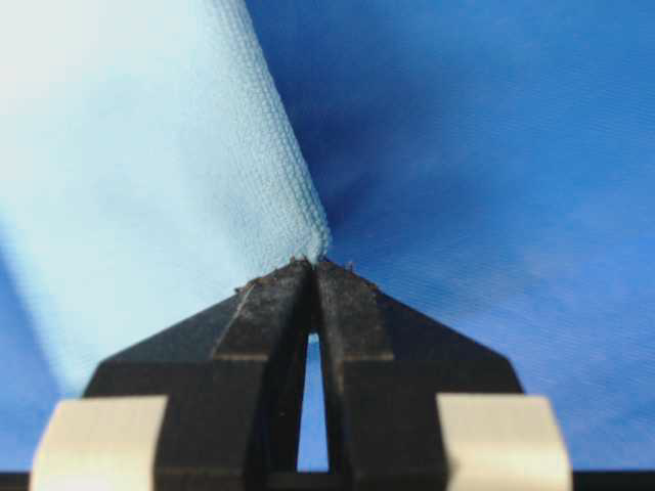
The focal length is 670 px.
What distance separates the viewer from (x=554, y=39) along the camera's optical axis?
9.35 inches

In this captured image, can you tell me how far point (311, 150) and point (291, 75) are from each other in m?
0.03

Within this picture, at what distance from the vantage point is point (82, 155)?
222 mm

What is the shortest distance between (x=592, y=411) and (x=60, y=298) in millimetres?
191

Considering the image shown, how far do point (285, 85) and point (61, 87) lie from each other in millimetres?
75

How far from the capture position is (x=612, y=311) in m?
0.23

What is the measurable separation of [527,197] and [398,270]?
0.05m

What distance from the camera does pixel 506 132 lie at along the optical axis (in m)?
0.23

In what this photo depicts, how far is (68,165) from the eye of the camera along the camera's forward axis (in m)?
0.22

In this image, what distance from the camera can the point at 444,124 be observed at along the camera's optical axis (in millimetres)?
236

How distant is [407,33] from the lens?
0.779 feet

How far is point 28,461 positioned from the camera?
0.784 ft

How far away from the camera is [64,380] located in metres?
0.24

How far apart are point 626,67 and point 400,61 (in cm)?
8.0

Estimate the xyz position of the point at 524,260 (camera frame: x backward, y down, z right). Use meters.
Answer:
(-0.235, 0.002, 0.071)

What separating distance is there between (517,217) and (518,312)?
34 mm

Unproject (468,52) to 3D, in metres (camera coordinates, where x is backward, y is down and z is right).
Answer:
(-0.237, -0.072, 0.052)

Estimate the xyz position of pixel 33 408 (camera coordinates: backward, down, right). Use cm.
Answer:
(-24.0, 5.6, -10.5)
